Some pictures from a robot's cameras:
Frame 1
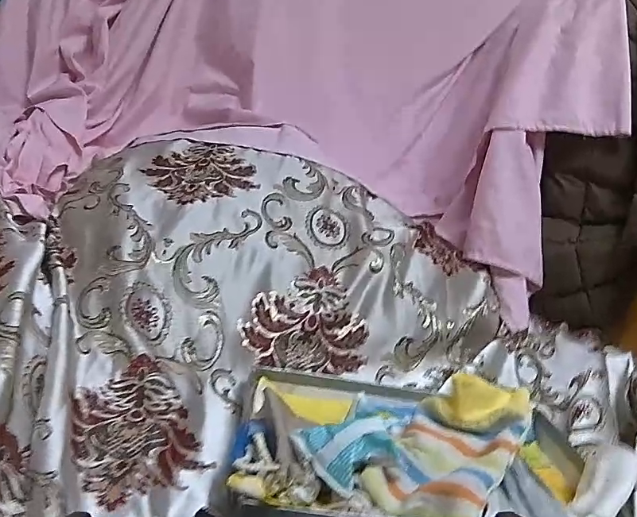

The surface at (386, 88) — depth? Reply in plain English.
119.7 cm.
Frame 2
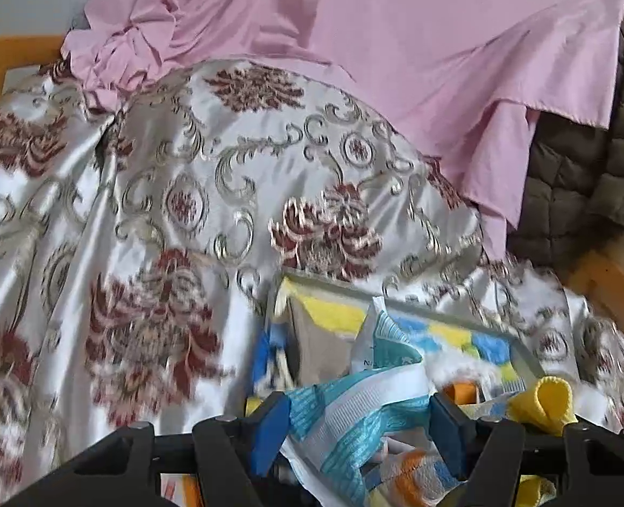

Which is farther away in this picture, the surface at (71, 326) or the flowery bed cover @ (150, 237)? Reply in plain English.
I think the flowery bed cover @ (150, 237).
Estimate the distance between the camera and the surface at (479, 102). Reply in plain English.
87.4 cm.
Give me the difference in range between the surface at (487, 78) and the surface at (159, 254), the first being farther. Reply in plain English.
My estimate is 47.9 cm.
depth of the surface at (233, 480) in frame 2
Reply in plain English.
It's about 6.8 cm away.
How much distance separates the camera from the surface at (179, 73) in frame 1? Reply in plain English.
It's about 115.0 cm away.
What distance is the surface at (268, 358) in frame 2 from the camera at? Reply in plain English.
31.7 cm or so.
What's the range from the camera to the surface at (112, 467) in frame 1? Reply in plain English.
43.1 cm or so.
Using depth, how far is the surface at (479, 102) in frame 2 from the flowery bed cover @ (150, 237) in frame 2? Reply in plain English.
I'd say 81.5 cm.
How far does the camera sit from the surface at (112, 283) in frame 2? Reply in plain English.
About 34.4 cm.
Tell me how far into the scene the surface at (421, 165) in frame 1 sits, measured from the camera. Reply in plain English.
Roughly 119.6 cm from the viewpoint.
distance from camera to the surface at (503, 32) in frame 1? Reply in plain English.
That's 116.1 cm.
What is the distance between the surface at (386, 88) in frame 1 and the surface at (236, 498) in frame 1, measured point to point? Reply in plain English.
Somewhere around 97.0 cm.
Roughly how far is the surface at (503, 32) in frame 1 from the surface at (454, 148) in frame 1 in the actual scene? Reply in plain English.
29.2 cm or so.
